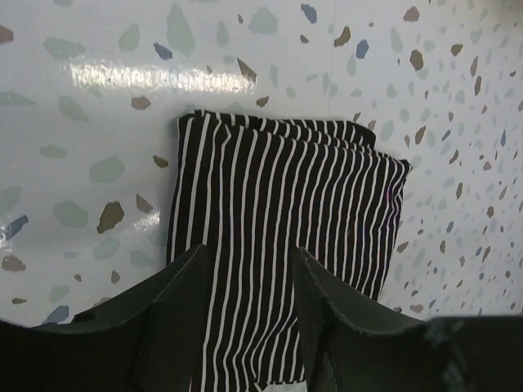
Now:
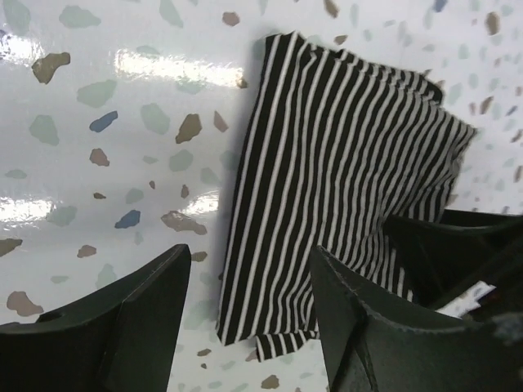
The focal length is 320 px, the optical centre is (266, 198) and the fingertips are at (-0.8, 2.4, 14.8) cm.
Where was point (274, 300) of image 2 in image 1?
[217, 366]
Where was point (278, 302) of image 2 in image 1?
[223, 366]
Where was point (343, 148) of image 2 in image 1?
[276, 211]
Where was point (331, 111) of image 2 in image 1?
[257, 180]
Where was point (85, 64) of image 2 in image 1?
out of view
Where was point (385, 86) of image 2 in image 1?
[308, 147]
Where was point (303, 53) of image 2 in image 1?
[217, 133]
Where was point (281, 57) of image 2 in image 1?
[196, 141]
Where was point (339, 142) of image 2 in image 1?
[269, 207]
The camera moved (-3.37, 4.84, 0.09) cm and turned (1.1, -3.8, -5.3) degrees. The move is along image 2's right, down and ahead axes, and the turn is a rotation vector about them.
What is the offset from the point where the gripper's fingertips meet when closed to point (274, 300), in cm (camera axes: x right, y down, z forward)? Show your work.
Same point in image 1: (217, 366)
Lens distortion: small
With the camera's turn undone = (217, 366) rotated by (-1.1, 3.8, 5.3) degrees = (223, 368)
Shift in y = 368 - 300 = 68 px
Pixels from centre = 368 - 198 = 170 px
Depth = (focal length * move down - pixels from centre * move ahead) / shift = (320 * 4.84 - 170 * 0.09) / 68 = (1548.8 - 15.3) / 68 = 1533.5 / 68 = 22.6 cm
Right of the camera = (x - centre x) * depth / focal length = (274 - 266) * 22.6 / 320 = 0.6 cm
Down from the camera = (y - centre y) * depth / focal length = (300 - 198) * 22.6 / 320 = 7.2 cm
Offset = (right, down, depth) - fingertips = (0.6, 7.2, 22.6) - (-0.8, 2.4, 14.8) = (1.4, 4.8, 7.8) cm
Between the fingers? no
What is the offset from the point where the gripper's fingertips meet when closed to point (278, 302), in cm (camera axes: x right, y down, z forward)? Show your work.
Same point in image 1: (223, 366)
Lens distortion: small
With the camera's turn undone = (223, 366) rotated by (-1.1, 3.8, 5.3) degrees = (228, 369)
Shift in y = 369 - 302 = 67 px
Pixels from centre = 369 - 198 = 171 px
Depth = (focal length * move down - pixels from centre * move ahead) / shift = (320 * 4.84 - 171 * 0.09) / 67 = (1548.8 - 15.39) / 67 = 1533.41 / 67 = 22.9 cm
Right of the camera = (x - centre x) * depth / focal length = (278 - 266) * 22.9 / 320 = 0.9 cm
Down from the camera = (y - centre y) * depth / focal length = (302 - 198) * 22.9 / 320 = 7.4 cm
Offset = (right, down, depth) - fingertips = (0.9, 7.4, 22.9) - (-0.8, 2.4, 14.8) = (1.7, 5.0, 8.1) cm
Between the fingers? no
